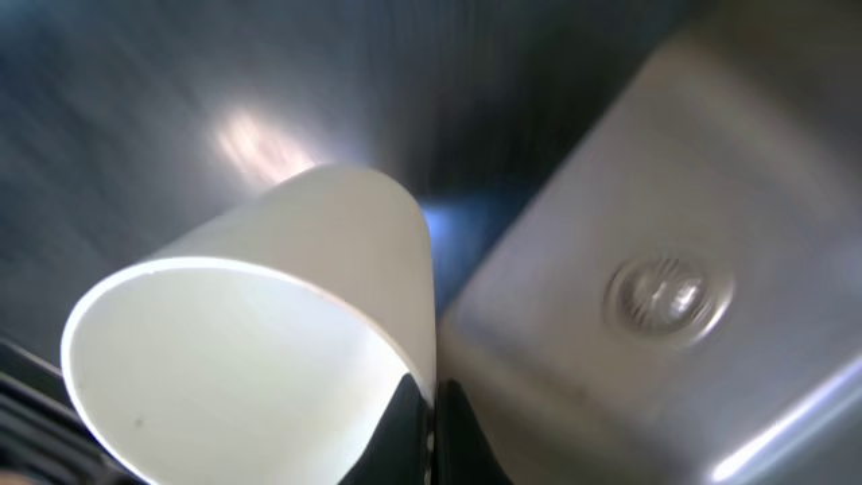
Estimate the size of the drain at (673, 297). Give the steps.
True span ≈ 6.4 cm
Opposite edges: (611, 284), (724, 309)
Span in pixels = sqrt((724 - 611)^2 + (309 - 284)^2) = 116 px
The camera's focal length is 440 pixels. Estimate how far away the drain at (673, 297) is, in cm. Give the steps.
Depth = focal length * true span / span in pixels = 440 * 6.4 / 116 = 24.3 cm
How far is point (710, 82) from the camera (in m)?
0.202
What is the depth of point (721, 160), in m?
0.212
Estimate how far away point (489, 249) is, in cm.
23.8
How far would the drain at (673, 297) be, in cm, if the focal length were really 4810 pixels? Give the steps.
Depth = focal length * true span / span in pixels = 4810 * 6.4 / 116 = 265.4 cm
